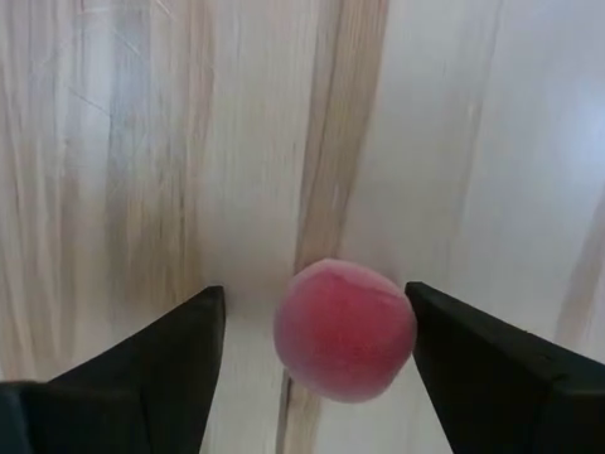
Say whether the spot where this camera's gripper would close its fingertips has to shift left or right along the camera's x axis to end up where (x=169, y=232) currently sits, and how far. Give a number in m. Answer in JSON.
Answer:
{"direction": "left", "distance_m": 0.037}

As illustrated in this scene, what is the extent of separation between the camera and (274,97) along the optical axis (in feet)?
0.33

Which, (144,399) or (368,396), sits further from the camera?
(368,396)

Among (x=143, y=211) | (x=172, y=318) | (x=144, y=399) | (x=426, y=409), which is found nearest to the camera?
(x=144, y=399)

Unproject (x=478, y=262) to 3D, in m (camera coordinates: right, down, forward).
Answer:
(0.048, 0.010, 0.116)

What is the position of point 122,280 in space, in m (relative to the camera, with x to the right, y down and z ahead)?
(-0.048, 0.014, 0.105)

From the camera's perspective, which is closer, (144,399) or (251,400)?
(144,399)

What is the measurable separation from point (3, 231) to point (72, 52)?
48mm

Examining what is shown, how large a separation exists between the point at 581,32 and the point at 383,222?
0.218ft

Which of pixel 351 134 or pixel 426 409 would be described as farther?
pixel 426 409

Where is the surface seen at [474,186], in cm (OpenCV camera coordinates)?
(4.5, -1.1, 11.1)

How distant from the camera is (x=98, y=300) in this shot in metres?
0.11

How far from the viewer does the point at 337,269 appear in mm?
97

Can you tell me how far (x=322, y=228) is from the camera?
109 mm

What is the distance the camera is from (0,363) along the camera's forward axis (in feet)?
0.35

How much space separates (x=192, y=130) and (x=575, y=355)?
8.9cm

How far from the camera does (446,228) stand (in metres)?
0.11

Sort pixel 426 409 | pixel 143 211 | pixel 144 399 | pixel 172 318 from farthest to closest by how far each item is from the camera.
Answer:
pixel 426 409 > pixel 143 211 > pixel 172 318 > pixel 144 399

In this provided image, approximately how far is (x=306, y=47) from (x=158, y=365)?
0.08 metres

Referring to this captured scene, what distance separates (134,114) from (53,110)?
19 millimetres

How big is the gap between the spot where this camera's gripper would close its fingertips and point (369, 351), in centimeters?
2.4

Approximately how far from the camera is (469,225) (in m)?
0.11

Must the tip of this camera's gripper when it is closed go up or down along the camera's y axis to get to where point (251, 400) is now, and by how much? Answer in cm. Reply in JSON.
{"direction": "down", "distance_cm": 3.1}

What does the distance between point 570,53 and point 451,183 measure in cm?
4.2

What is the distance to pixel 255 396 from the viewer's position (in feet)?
0.39

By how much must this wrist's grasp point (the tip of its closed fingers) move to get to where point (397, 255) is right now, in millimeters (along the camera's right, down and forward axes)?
(23, -12, 3)

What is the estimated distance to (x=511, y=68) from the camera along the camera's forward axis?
10.5 cm
